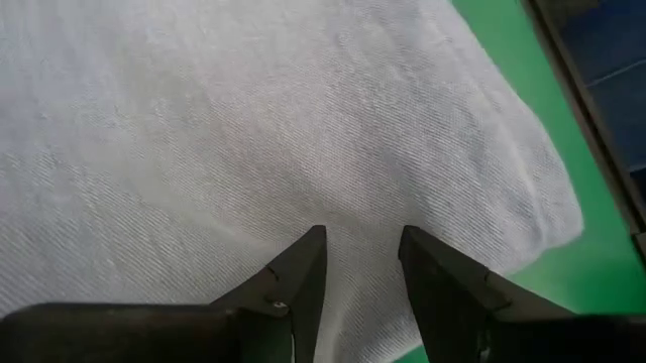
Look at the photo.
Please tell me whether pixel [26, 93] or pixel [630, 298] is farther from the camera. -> pixel [630, 298]
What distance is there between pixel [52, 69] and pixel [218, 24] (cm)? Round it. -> about 6 cm
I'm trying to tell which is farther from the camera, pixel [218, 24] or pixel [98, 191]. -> pixel [218, 24]
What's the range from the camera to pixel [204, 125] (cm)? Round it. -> about 12 cm
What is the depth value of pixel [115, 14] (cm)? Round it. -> about 13 cm
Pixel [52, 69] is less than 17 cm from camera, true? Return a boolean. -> true
